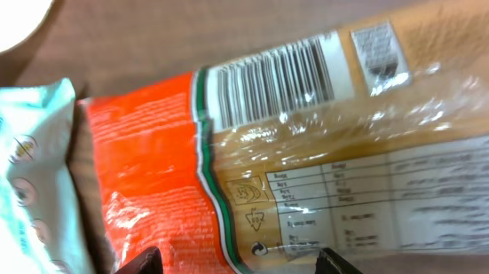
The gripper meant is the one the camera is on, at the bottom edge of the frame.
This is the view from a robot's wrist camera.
Query: Where's the green packet at 3,153 relative to the claw, left or right? Use a full sentence.
Result: Relative to my fingers, the green packet at 3,153 is on my left.
Query: side-to-side offset of the white barcode label at 284,80 from fingertips
I need it in millimeters. Use a full sentence.
Result: For the fingers to line up with the white barcode label at 284,80, the hand should shift 15 mm to the right.
Query: What depth does the camera see the white barcode label at 284,80 at (millimeters)? Use a full sentence.
Result: The distance from the camera to the white barcode label at 284,80 is 94 mm.
Query: How far forward until the jaws are level with the green packet at 3,153 (millimeters)? Use a full sentence.
Result: The axial distance from the jaws to the green packet at 3,153 is 44 mm.
